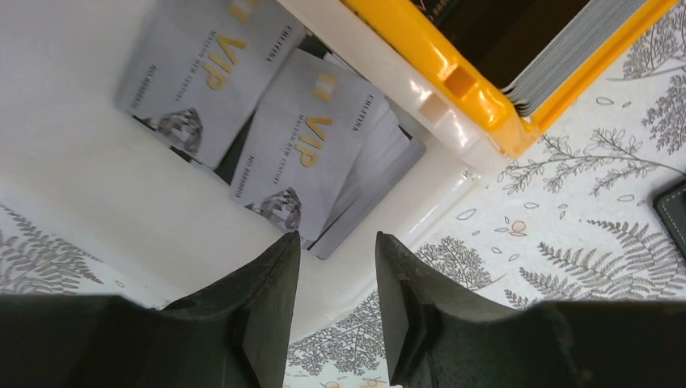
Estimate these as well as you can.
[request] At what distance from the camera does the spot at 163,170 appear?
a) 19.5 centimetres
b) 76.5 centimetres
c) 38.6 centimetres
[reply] a
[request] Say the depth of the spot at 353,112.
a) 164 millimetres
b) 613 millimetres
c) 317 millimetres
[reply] a
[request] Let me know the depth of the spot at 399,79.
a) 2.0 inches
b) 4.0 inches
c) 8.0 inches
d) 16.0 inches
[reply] b
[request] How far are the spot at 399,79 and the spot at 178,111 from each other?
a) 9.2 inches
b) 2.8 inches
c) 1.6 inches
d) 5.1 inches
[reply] d
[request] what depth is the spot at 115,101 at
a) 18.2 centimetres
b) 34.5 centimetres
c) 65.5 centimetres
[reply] a
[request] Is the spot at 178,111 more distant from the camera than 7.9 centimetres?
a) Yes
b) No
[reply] a
